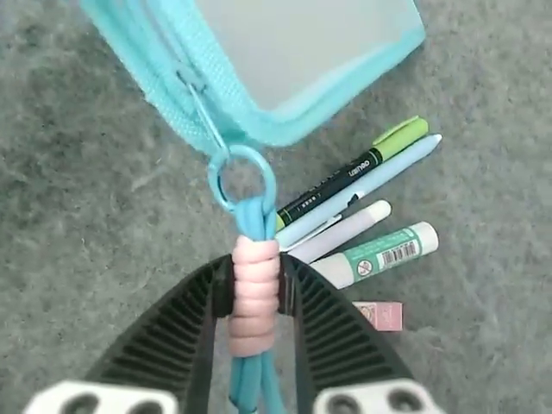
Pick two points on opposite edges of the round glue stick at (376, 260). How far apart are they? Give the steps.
True size ~ 1.9 cm
Opposite edges: (370, 242), (381, 272)
Size in the image = sqrt((381 - 370)**2 + (272 - 242)**2) = 32 px
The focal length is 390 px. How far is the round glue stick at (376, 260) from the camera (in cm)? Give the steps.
Depth = focal length * true size / size in the image = 390 * 1.9 / 32 = 23.2 cm
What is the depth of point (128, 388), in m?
0.074
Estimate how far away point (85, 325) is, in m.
0.207
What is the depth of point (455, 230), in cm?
26.1
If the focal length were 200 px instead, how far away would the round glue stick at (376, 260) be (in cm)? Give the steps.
Depth = focal length * true size / size in the image = 200 * 1.9 / 32 = 11.9 cm
